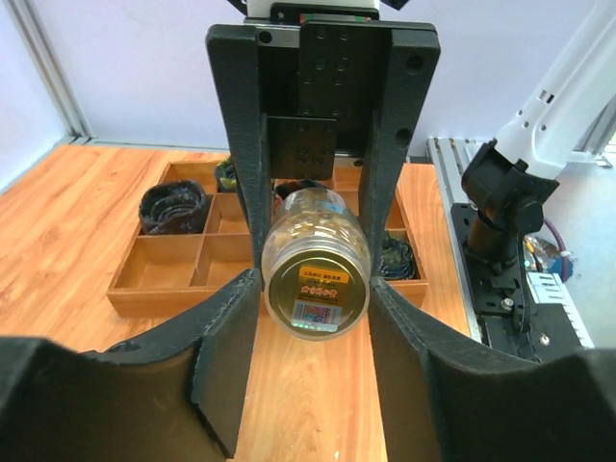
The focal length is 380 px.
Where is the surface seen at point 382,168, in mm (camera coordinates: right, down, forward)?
(33, -32, 181)

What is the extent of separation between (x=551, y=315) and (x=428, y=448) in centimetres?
43.5

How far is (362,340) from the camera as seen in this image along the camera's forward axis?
407 mm

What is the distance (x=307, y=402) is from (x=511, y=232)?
0.943 feet

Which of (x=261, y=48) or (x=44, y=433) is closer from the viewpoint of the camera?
(x=44, y=433)

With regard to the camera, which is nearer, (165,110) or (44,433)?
(44,433)

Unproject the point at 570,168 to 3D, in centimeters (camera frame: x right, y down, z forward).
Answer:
(45.0, -11.5, 65.2)

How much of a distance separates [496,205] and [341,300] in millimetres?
319

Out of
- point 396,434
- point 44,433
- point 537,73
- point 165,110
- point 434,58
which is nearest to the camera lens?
point 44,433

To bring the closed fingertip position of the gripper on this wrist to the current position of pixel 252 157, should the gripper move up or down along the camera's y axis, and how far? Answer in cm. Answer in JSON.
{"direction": "up", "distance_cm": 5.5}

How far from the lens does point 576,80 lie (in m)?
0.331

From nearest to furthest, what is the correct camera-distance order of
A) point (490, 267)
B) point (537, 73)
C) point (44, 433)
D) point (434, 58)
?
1. point (44, 433)
2. point (434, 58)
3. point (490, 267)
4. point (537, 73)

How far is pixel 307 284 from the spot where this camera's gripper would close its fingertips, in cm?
1.1

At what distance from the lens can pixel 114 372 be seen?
0.045m

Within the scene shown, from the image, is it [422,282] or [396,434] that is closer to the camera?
[396,434]

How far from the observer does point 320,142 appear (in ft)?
0.693

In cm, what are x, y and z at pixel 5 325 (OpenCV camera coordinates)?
(-35.0, 10.4, 42.1)

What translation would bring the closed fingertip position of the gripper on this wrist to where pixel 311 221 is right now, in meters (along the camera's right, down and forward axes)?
(0.000, -0.024, 0.010)

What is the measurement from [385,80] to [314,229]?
0.074m

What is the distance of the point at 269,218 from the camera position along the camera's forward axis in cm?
19.7

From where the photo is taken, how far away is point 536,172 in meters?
0.374

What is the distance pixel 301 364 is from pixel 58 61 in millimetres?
735

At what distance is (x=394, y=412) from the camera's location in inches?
3.65

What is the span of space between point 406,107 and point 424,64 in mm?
19

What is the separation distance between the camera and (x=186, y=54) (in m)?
0.679

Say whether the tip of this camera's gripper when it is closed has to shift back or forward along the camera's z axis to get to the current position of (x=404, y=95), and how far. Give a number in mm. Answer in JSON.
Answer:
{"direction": "forward", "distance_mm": 19}

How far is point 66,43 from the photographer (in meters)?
0.683
